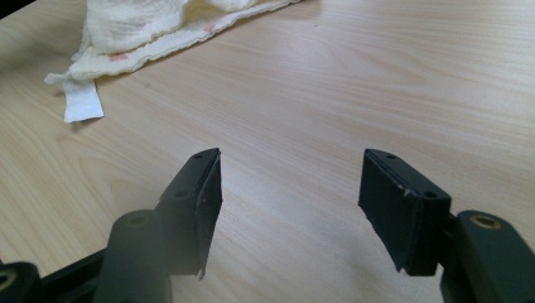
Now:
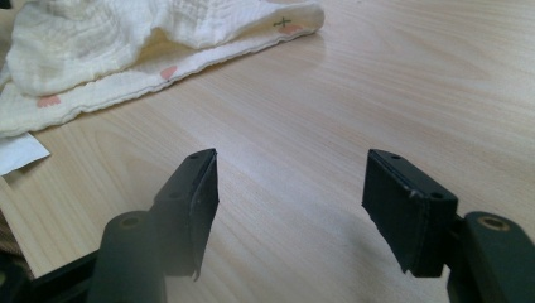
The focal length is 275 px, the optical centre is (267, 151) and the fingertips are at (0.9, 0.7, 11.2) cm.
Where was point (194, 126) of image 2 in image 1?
[171, 146]
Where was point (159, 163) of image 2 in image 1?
[142, 182]
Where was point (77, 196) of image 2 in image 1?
[64, 219]
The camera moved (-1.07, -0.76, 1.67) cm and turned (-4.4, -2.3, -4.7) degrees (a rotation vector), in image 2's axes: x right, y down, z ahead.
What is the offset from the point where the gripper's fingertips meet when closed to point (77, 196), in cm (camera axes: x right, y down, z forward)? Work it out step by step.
Same point in image 1: (64, 219)
Lens distortion: small
Corrected for the turn = (64, 219) rotated by (4.4, 2.3, 4.7) degrees = (79, 180)
Disparity in y = 180 − 196 = -16 px
Pixels from centre = 180 − 151 = 29 px
Depth = (focal length × move down − pixels from centre × move ahead) ÷ disparity = (275 × (-0.76) − 29 × 1.67) ÷ (-16) = (-209 − 48.43) ÷ (-16) = -257.43 ÷ (-16) = 16.1 cm
Right of the camera = (x − centre x) × depth ÷ focal length = (77 − 267) × 16.1 ÷ 275 = -11.1 cm
Down from the camera = (y − centre y) × depth ÷ focal length = (196 − 151) × 16.1 ÷ 275 = 2.6 cm
Offset = (right, down, depth) − fingertips = (-11.1, 2.6, 16.1) − (0.9, 0.7, 11.2) = (-12.0, 1.9, 4.9) cm
Is that point where the fingertips would close? no
